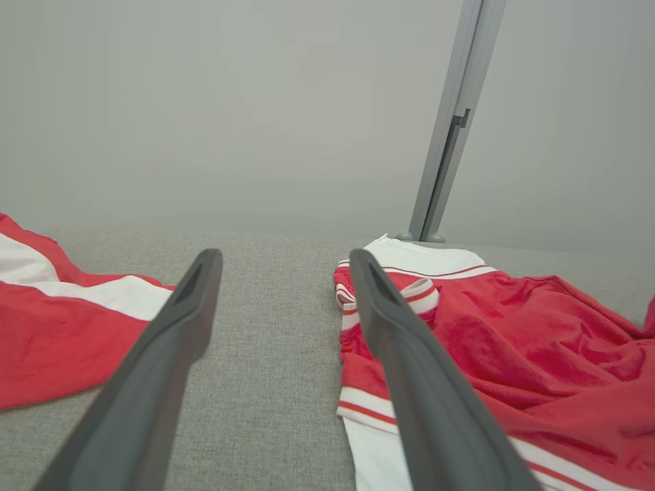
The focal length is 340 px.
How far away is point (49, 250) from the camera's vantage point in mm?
263

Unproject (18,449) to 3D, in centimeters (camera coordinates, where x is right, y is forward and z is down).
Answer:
(-16.8, 16.1, 11.3)

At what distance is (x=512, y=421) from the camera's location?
0.196m

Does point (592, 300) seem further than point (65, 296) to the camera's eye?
Yes

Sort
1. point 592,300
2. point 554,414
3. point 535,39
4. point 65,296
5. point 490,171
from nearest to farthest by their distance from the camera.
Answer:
1. point 554,414
2. point 65,296
3. point 592,300
4. point 535,39
5. point 490,171

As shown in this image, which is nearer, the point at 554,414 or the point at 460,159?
the point at 554,414

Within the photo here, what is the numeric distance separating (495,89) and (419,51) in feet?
0.517

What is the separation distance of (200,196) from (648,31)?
86.7cm

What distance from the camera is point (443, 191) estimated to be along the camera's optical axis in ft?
2.319

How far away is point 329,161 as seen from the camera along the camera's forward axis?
2.162ft

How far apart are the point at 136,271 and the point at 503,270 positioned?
0.394 m

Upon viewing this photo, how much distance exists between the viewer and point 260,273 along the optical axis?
33.3cm

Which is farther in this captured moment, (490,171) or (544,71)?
(490,171)

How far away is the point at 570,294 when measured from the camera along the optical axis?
31.7 centimetres

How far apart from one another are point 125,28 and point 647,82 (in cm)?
93.4

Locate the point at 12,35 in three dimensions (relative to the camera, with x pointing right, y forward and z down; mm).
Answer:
(-567, 512, -381)

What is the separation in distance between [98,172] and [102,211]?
0.300 ft

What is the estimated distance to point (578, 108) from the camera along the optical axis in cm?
63.0

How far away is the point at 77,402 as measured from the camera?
18.9 cm

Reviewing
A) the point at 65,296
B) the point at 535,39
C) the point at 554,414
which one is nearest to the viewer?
the point at 554,414

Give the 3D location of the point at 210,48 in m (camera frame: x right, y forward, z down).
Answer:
(-0.204, 0.550, -0.345)

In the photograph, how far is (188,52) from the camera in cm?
55.1

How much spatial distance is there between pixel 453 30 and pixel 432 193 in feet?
0.967
